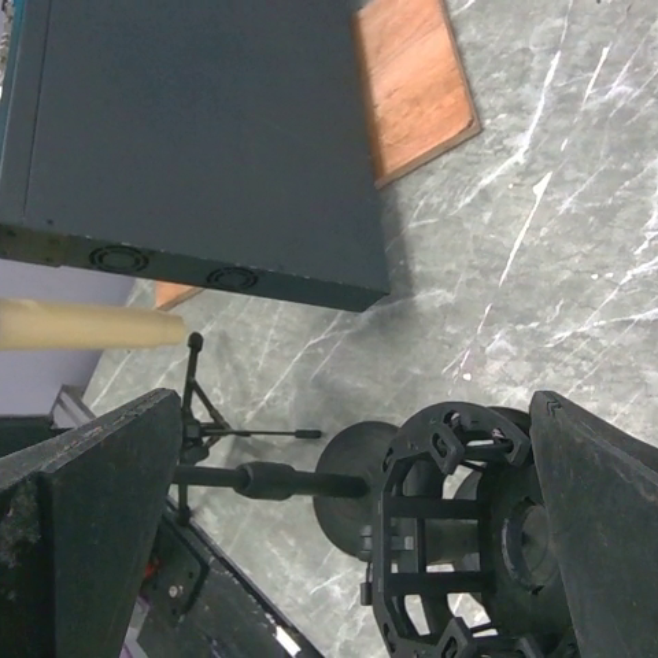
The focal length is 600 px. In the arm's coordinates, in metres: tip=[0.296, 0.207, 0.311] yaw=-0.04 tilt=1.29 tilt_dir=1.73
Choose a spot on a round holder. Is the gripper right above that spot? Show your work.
Round holder: pixel (354, 451)
Going straight down, the gripper lands at: (494, 445)
Gap right in the picture: about -0.222 m
Gap up in the picture: about 0.043 m
Picture right, in the arm's axes = (cos(yaw), sin(yaw)) = (cos(-0.04), sin(-0.04)) = (0.999, -0.040)
Picture up, in the arm's axes = (-sin(yaw), cos(yaw)) = (0.040, 0.999)
Move = gap right * picture right + gap up * picture up = -0.222 * (0.999, -0.040) + 0.043 * (0.040, 0.999) = (-0.220, 0.052) m
New position = tip + move = (0.296, 0.207) + (-0.220, 0.052) = (0.076, 0.259) m
Distance to move = sqrt((-0.220)^2 + 0.052^2) = 0.226 m
Lined up (within 0.02 m)? 0.226 >= 0.02, so no
